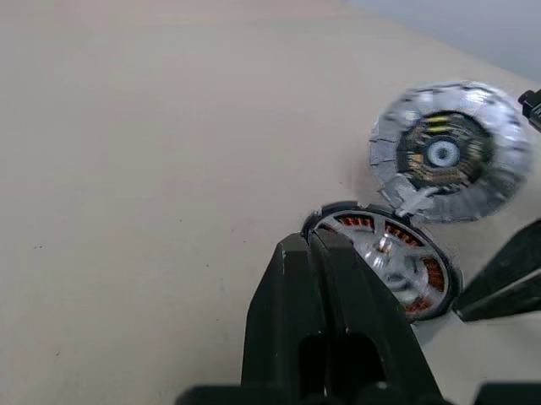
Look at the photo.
From where the picture was taken, the lid @ [445, 151] is about 170 millimetres away.
How much farther the surface at [406, 144] is than the surface at [348, 305] from the camera: 114 millimetres.
When the surface at [250, 245] and the surface at [384, 239] are compared by distance to the camera, the closer is the surface at [384, 239].
